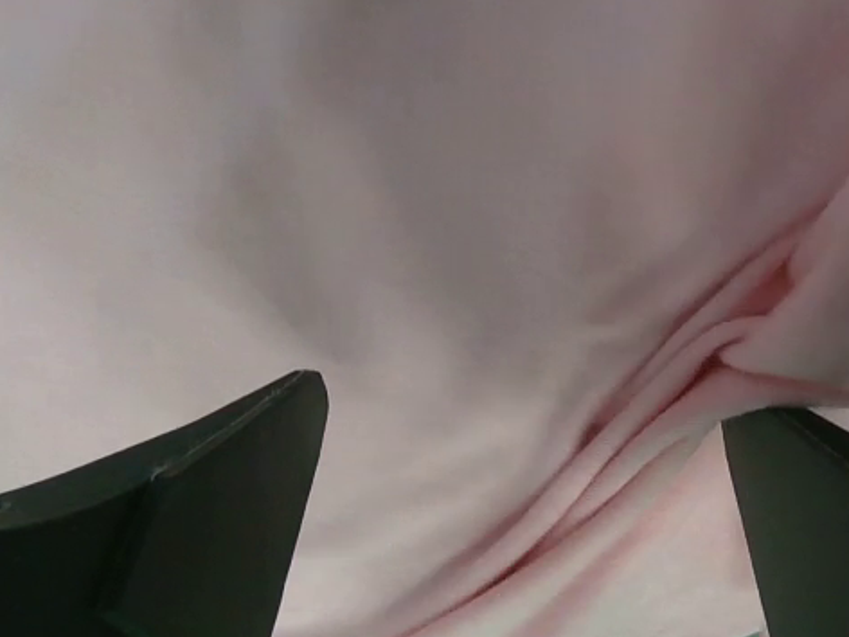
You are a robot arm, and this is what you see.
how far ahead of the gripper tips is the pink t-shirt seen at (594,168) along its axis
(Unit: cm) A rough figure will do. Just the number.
2

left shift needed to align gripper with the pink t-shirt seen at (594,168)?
no

